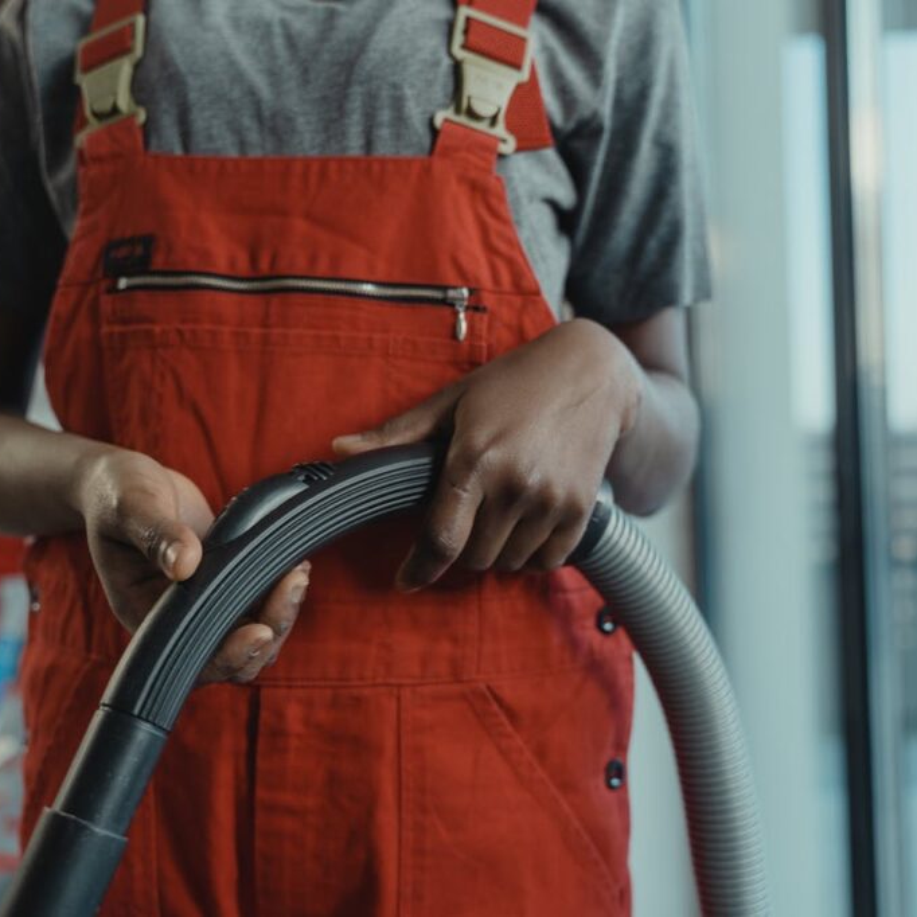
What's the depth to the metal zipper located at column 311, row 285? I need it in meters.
Approximately 0.987 meters

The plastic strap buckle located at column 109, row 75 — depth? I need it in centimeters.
Approximately 102.9 centimeters

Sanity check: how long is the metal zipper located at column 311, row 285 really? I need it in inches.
Approximately 6.8 inches

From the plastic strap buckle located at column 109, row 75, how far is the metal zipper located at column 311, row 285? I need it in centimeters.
Approximately 15.2 centimeters

